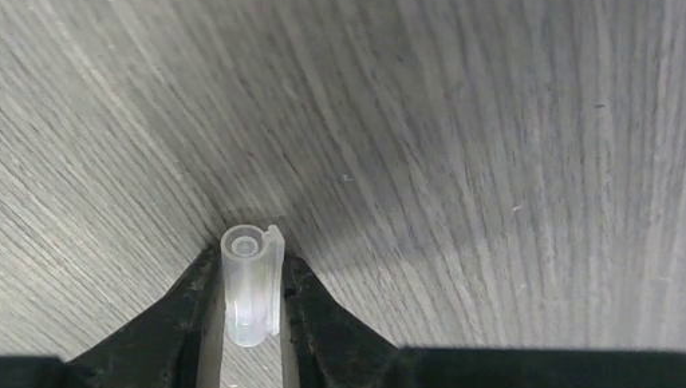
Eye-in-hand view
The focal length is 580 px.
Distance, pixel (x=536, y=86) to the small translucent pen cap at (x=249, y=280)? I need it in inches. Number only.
2.9
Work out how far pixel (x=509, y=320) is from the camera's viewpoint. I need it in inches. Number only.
7.1
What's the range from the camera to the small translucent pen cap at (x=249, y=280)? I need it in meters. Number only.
0.137
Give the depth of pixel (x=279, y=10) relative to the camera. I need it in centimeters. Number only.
9.9
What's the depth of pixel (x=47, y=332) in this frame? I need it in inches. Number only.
6.4
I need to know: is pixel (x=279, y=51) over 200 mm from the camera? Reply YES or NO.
NO
